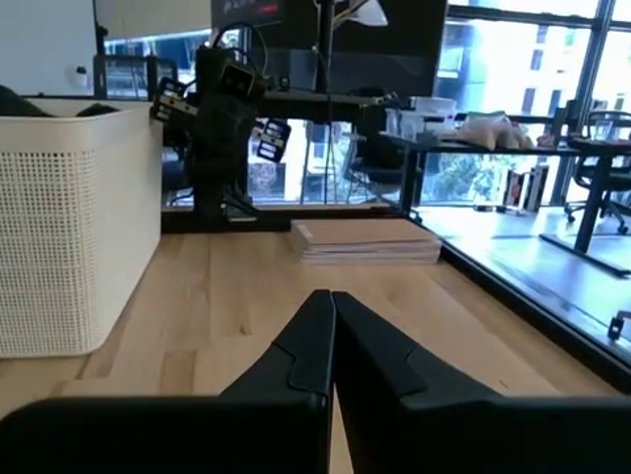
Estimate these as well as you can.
the depth at the surface at (362,175)?
about 11 feet
Report the point-to-point distance between the surface at (362,175) and the surface at (322,329).
about 11 feet
Is distance camera to the surface at (629,57) smaller than 10 feet? Write 1 for yes and 0 for no.
0
I'm trying to figure out if the surface at (392,162) or the surface at (364,444) is closer to the camera. Which?
the surface at (364,444)
Which of the surface at (322,329) and the surface at (1,364) is at the greater distance from the camera?
the surface at (1,364)
What depth would a depth sensor at the camera report for the surface at (551,246)?
about 11 feet
